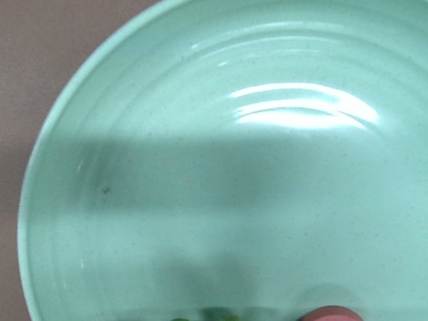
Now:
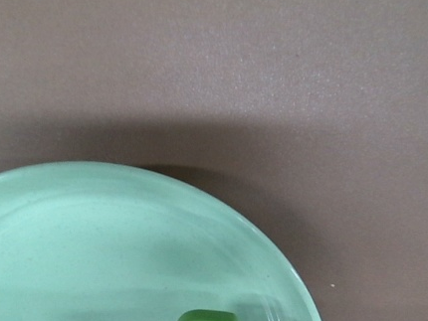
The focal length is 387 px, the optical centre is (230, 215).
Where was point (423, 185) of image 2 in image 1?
out of view
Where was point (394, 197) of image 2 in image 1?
out of view
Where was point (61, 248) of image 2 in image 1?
[218, 118]
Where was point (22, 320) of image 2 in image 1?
[175, 215]
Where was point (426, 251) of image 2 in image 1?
out of view
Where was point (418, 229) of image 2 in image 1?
out of view
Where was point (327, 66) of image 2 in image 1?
out of view
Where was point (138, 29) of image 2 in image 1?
out of view
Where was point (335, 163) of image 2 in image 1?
out of view
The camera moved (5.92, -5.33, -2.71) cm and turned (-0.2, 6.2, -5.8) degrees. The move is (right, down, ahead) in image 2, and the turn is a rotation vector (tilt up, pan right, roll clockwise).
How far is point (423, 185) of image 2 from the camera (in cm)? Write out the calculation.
In image 1: out of view, so can't triangulate
Depth by eye: about 16.9 cm
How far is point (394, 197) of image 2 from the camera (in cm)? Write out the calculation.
In image 1: out of view, so can't triangulate
Depth by eye: about 17.0 cm
